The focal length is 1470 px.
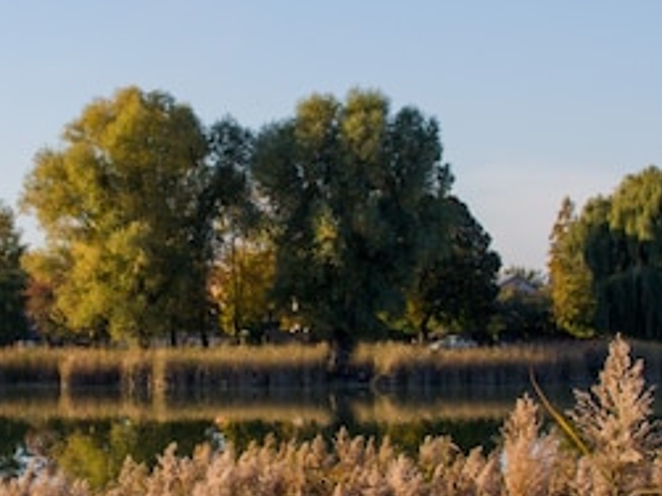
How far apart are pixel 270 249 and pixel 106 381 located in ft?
42.3

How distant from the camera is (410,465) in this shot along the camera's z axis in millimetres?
8594

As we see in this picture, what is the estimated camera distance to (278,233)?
48017mm

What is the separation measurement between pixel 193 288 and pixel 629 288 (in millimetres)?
14561

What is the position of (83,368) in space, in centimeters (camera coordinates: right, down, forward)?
(-641, 310, 3763)

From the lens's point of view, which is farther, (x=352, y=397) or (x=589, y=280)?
(x=589, y=280)

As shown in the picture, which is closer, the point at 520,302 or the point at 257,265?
the point at 257,265

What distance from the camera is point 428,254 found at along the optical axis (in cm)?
4785

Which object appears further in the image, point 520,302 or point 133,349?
point 520,302

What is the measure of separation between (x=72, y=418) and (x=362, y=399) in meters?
8.66

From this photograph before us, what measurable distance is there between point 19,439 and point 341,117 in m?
28.3

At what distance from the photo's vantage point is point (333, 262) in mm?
46410

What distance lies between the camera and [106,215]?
4622cm

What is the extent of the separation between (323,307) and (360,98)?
695cm

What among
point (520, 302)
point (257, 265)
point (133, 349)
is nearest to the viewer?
point (133, 349)

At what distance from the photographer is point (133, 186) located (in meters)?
47.0

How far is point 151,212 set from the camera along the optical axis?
4646 cm

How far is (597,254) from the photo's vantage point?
51501mm

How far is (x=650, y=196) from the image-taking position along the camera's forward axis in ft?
168

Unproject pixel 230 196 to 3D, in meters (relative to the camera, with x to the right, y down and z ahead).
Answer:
(-3.37, -1.73, 49.27)

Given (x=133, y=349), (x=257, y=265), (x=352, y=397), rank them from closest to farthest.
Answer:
(x=352, y=397), (x=133, y=349), (x=257, y=265)

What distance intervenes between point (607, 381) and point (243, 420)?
879 inches

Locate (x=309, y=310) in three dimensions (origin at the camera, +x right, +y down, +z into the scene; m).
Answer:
(-0.69, 1.99, 47.21)
